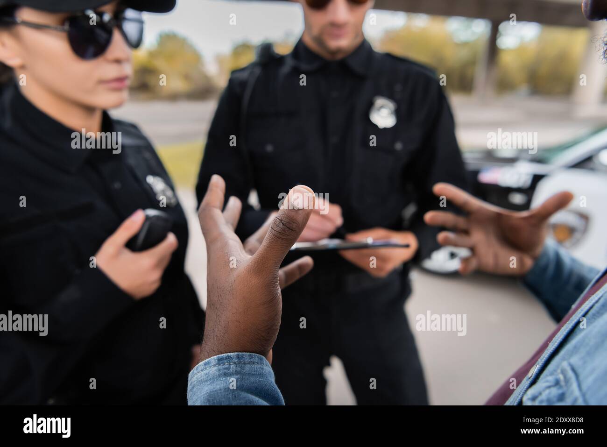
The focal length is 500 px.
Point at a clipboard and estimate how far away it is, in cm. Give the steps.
Pixel: (346, 244)
Edges: (291, 247), (408, 244)
Apparent size = √((408 − 291)² + (247 − 244)²) = 117 px
Physical size ≈ 20.4 cm
Distance = focal length × physical size / apparent size = 500 × 20.4 / 117 = 87.2 cm
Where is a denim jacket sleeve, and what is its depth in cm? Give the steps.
Pixel: (234, 381)
Edges: (187, 381), (273, 381)
Apparent size = 273 − 187 = 86 px
Physical size ≈ 10.2 cm
Distance = focal length × physical size / apparent size = 500 × 10.2 / 86 = 59.3 cm
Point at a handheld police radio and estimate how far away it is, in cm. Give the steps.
Pixel: (151, 230)
Edges: (132, 251), (166, 214)
Apparent size = √((166 − 132)² + (251 − 214)²) = 50 px
Physical size ≈ 9.1 cm
Distance = focal length × physical size / apparent size = 500 × 9.1 / 50 = 91.0 cm
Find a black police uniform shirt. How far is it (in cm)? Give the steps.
Pixel: (335, 140)
Edges: (211, 124), (461, 155)
Apparent size = √((461 − 211)² + (155 − 124)²) = 252 px
Physical size ≈ 57.2 cm
Distance = focal length × physical size / apparent size = 500 × 57.2 / 252 = 113.5 cm
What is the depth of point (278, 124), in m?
1.123
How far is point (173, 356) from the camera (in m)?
0.978
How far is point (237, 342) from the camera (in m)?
0.589
